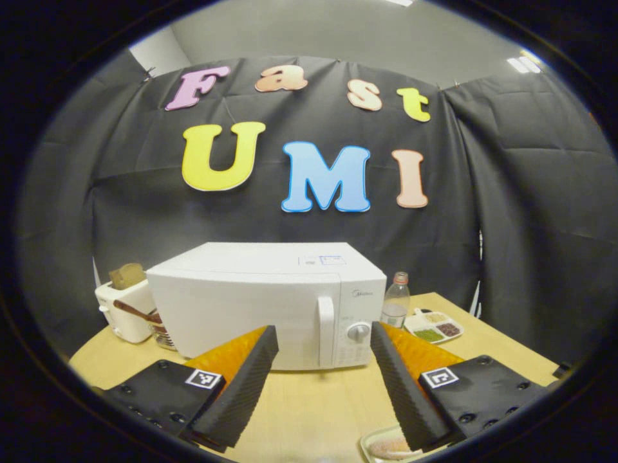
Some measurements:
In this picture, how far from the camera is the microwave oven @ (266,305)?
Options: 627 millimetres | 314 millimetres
314 millimetres
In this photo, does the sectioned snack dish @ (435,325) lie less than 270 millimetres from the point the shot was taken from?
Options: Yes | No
No
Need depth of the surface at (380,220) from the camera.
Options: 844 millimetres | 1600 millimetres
844 millimetres
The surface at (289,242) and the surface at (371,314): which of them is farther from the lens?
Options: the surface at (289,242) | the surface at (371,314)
the surface at (289,242)
